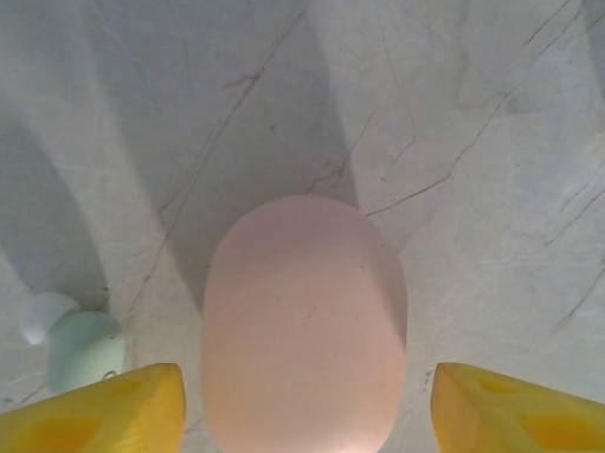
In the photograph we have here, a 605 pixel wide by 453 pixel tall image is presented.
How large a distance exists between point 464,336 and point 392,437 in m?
0.03

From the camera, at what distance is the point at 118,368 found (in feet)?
0.35

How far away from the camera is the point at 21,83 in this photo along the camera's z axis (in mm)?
102

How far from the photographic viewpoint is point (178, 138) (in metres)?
0.11

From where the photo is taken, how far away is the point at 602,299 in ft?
0.39

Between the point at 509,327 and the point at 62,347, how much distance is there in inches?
4.20

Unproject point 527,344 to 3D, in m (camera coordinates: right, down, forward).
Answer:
(0.058, 0.031, 0.120)

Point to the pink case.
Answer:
(306, 340)

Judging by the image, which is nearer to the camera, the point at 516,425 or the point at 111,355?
the point at 516,425

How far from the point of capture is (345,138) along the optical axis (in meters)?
0.11

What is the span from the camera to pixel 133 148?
0.11 metres

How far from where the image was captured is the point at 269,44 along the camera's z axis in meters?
0.10

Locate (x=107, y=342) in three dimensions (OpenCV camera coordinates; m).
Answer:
(-0.044, 0.026, 0.105)

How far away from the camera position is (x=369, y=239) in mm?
92

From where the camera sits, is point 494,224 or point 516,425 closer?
point 516,425

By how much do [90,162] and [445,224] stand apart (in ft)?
0.28

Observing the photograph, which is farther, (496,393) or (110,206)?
(110,206)

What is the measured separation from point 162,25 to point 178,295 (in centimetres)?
6.2
